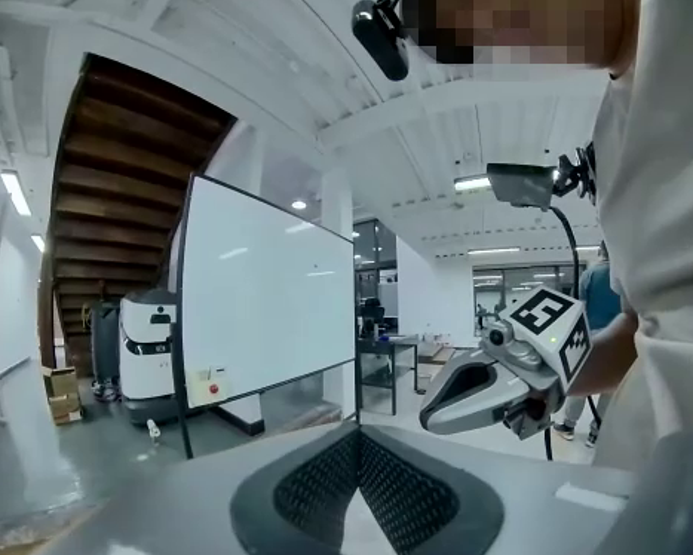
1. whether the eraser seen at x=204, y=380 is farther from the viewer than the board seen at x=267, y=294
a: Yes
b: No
b
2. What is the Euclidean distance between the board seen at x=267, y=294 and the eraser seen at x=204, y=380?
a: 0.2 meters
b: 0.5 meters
b
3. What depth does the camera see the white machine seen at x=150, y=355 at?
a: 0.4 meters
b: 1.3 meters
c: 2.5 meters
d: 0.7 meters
b
